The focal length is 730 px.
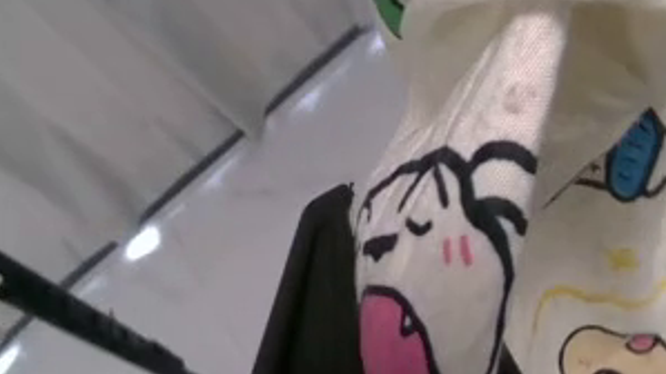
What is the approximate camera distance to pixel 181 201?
5.712 ft

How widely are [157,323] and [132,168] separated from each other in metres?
0.370

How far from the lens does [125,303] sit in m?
1.638

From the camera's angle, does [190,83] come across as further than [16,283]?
Yes

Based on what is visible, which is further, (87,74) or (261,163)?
(261,163)

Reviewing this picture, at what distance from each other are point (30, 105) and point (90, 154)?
18.3 cm

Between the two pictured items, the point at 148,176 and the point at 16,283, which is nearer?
the point at 16,283

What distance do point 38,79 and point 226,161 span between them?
0.482m

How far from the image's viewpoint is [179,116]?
1662 mm

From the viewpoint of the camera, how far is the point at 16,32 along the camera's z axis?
1.358m

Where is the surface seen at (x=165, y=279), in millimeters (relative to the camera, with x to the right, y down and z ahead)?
(-384, 213, 1635)

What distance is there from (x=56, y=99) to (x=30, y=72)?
0.268ft

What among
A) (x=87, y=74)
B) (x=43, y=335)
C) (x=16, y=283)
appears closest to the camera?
(x=16, y=283)

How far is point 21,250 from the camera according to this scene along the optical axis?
161.7 centimetres

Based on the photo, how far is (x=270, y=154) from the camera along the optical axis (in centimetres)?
169.7

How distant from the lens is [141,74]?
1551mm

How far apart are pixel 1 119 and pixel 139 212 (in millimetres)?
420

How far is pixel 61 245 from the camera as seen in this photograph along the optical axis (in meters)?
1.672

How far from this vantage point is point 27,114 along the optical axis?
145.7 centimetres

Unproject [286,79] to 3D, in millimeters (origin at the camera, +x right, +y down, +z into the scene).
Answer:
(-114, -258, 1759)

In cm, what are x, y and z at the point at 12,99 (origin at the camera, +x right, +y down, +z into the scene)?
(-64.1, -17.5, 142.3)

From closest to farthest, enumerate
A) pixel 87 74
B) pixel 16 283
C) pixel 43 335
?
pixel 16 283
pixel 87 74
pixel 43 335

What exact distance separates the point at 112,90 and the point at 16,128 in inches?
8.30
